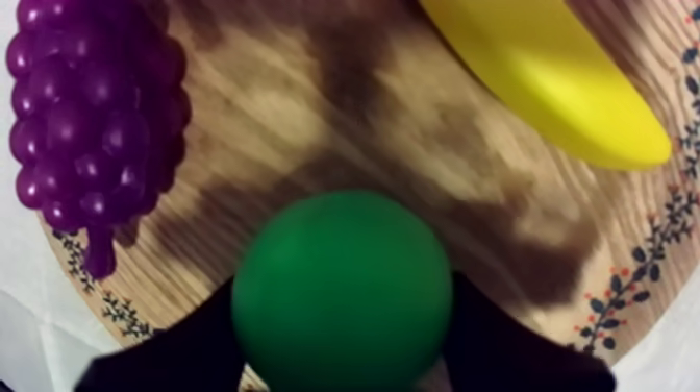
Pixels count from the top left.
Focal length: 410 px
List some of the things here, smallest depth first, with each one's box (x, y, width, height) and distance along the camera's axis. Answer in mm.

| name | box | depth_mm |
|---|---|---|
| yellow banana | [421, 0, 250, 170] | 83 |
| purple grape bunch | [6, 0, 186, 279] | 96 |
| round wooden board | [49, 0, 651, 364] | 127 |

